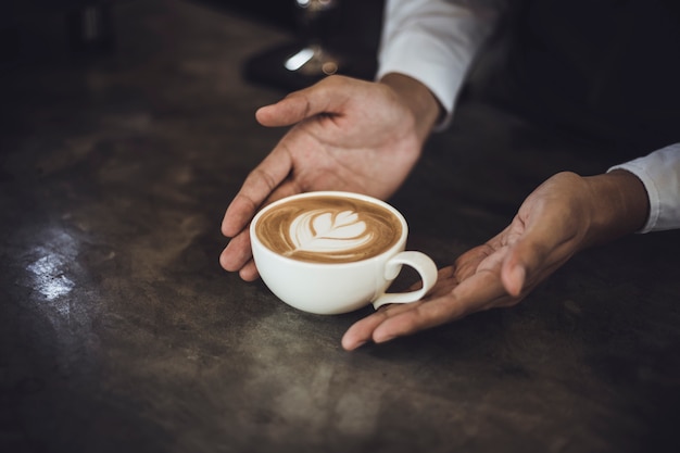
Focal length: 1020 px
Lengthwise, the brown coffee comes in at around 9.7 cm.
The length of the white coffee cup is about 12.0 cm.
